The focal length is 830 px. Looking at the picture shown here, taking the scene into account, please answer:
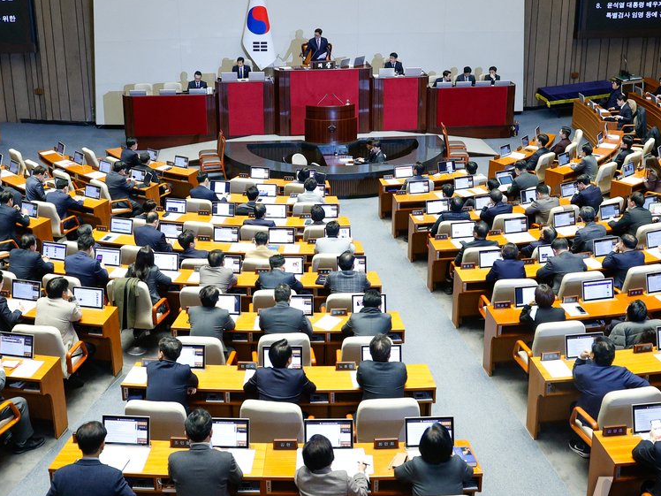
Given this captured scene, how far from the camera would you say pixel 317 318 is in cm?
795

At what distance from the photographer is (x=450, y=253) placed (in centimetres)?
1025

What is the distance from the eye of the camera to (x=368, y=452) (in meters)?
5.69

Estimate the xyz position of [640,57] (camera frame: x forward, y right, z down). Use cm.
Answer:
(2073, 770, -476)

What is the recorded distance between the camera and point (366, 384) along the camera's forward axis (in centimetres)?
645

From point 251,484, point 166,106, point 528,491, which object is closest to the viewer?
point 251,484

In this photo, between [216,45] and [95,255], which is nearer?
[95,255]

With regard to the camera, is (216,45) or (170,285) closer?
(170,285)

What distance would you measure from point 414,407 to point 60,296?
12.0ft

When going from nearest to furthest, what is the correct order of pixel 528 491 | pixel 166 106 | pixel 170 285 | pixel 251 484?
pixel 251 484, pixel 528 491, pixel 170 285, pixel 166 106

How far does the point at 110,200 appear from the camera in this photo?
12.3 meters

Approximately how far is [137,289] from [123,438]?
2.96 metres

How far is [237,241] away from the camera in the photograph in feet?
34.7

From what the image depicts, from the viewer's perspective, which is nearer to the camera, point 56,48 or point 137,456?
point 137,456

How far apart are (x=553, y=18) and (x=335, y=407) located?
52.2 feet

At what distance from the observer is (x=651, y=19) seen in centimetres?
1959

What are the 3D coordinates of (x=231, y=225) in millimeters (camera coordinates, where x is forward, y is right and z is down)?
(11095, -1323, -311)

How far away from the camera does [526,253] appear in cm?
999

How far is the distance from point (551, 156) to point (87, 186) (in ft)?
24.6

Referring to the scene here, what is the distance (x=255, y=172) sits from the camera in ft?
46.5

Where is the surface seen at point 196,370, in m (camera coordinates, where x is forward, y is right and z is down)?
(6.99, -1.13, 1.03)

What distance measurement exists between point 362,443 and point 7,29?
1549 cm

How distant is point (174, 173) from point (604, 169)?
7.01 metres
